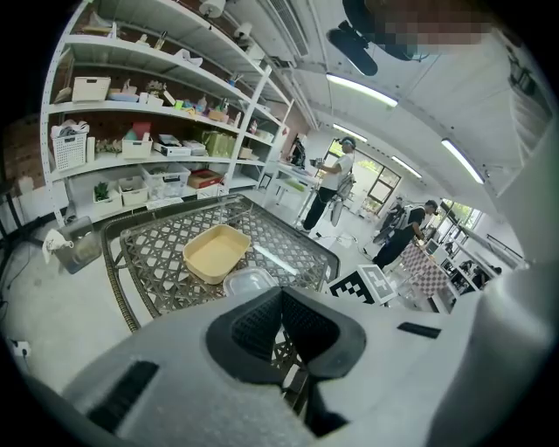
depth at the tray seen at (214, 252): 0.32m
farther object (point (220, 126) | point (328, 175)): point (328, 175)
point (283, 264) camera distance: 0.41m
